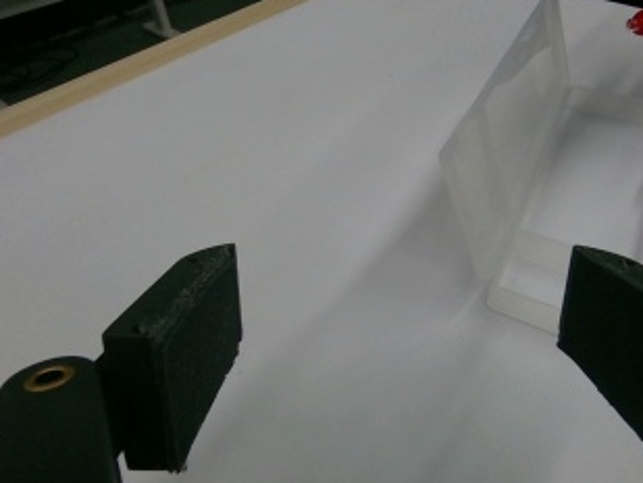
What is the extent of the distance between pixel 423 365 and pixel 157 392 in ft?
0.535

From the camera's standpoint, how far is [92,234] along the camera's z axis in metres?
0.289

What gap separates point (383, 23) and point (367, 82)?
0.403 feet

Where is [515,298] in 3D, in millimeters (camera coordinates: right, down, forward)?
(95, 28, 215)

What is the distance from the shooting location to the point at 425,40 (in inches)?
17.03

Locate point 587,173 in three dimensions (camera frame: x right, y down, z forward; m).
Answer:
(0.179, -0.045, 0.287)

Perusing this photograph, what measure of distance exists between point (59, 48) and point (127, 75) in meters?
2.162

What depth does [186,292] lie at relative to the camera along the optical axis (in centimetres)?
7.8

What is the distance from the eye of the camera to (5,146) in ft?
1.185

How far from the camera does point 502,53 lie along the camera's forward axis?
0.406 m

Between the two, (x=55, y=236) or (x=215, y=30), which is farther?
(x=215, y=30)

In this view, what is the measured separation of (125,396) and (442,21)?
49.0 centimetres

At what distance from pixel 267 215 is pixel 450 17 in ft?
1.088

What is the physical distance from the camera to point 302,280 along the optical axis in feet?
0.821

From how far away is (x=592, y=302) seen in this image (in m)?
0.086

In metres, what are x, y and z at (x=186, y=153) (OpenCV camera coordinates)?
(-0.097, -0.064, 0.338)

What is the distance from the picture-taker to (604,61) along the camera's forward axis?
38.3 centimetres

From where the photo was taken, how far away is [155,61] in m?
0.439

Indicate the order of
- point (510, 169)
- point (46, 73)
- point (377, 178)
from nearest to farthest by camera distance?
point (510, 169) → point (377, 178) → point (46, 73)

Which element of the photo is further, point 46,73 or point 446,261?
point 46,73

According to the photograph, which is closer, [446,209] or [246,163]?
[446,209]

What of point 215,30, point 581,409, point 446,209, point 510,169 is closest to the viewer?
point 581,409

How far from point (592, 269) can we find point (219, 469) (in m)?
0.166
